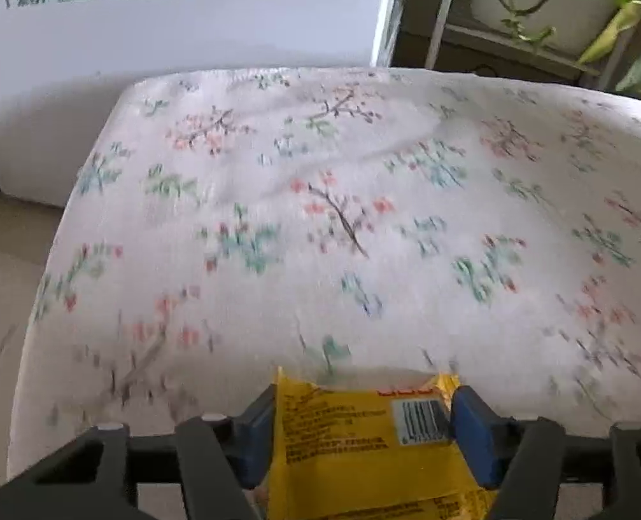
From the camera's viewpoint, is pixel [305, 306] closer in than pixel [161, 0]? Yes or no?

yes

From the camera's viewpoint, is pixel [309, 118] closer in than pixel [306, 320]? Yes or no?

no

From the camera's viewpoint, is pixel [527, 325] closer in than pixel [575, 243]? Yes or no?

yes

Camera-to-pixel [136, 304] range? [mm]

191 mm

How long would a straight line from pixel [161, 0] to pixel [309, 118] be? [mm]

182 mm

